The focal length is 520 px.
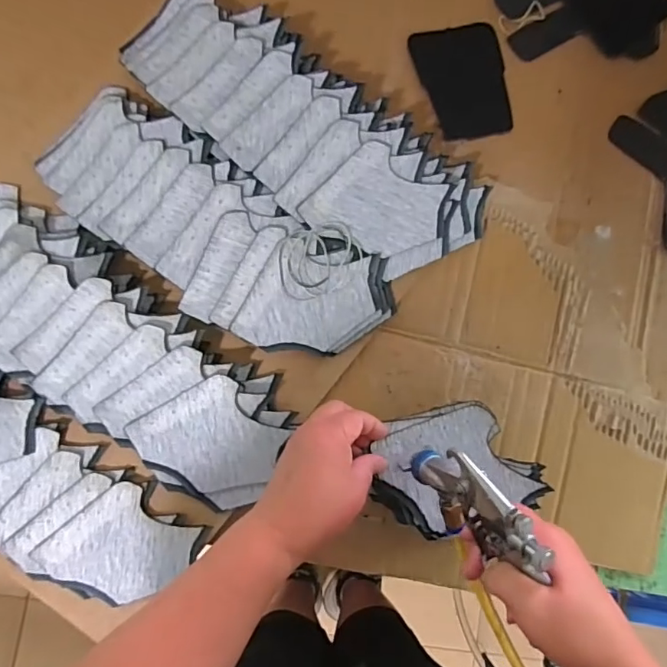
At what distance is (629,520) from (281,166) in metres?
0.494

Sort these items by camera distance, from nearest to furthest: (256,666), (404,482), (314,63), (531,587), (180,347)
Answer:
(531,587) → (404,482) → (180,347) → (314,63) → (256,666)

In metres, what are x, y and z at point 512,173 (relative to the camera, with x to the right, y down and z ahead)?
(0.192, -0.169, 0.553)

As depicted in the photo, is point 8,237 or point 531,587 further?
point 8,237

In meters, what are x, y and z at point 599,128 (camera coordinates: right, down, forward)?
(0.289, -0.222, 0.560)

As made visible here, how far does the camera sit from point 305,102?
0.508 meters

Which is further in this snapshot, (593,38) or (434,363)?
(593,38)

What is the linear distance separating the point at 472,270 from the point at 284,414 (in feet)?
0.785

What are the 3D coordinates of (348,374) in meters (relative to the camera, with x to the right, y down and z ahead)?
(0.015, 0.042, 0.511)

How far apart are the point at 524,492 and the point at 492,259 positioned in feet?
0.785

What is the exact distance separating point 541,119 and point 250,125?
30.9 centimetres

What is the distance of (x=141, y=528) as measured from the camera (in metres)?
0.481

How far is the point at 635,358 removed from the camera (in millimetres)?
523

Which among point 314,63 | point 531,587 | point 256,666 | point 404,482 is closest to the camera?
point 531,587

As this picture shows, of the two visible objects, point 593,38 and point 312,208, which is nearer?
point 312,208

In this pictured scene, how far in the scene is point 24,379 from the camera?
1.627 ft

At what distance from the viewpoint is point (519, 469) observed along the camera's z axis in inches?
16.89

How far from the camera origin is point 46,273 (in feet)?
1.641

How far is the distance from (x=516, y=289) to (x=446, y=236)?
0.092 m

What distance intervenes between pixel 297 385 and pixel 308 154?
8.56 inches

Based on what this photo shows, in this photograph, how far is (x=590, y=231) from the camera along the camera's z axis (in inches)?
21.32

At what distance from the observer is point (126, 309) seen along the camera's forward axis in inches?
19.50

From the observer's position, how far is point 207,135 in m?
0.508
